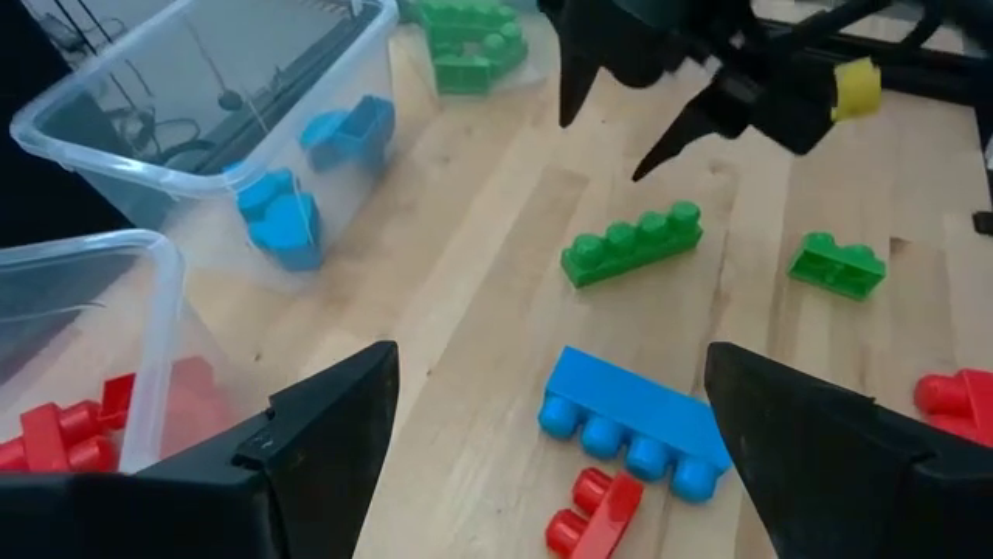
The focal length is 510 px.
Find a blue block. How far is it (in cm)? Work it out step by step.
Location: (636, 413)
Edges: (548, 383), (727, 466)
Apparent span = sqrt((727 - 548)**2 + (466 - 383)**2) = 197 px
Physical span ~ 12.7 cm
Distance from the camera = focal length * physical span / apparent span = 510 * 12.7 / 197 = 32.9 cm
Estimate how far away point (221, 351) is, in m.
0.369
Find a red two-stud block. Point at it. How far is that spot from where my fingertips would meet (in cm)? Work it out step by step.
Where the fingertips would meet: at (546, 373), depth ~ 11.0 cm
Red two-stud block: at (581, 538), depth ~ 30.2 cm
Forward = object depth - fingertip depth = 30.2 - 11.0 = 19.2 cm
Right of the fingertips ~ 3.9 cm
Down from the fingertips ~ 13.4 cm
Total distance = sqrt(forward**2 + right**2 + down**2) = sqrt(19.2**2 + 3.9**2 + 13.4**2) = 23.7 cm
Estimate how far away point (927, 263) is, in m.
0.456
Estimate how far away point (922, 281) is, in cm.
44.3
